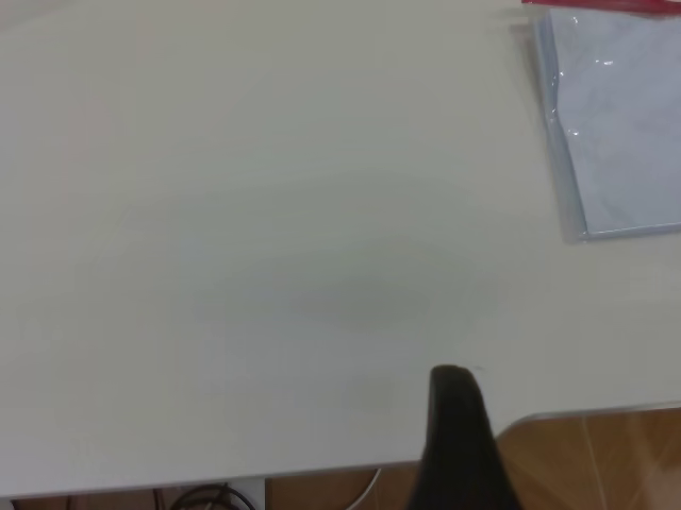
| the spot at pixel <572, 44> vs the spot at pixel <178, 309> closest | The spot at pixel <178, 309>. |
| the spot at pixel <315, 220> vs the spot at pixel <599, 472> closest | The spot at pixel <315, 220>. |
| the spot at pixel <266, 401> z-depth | 46.9 cm. |
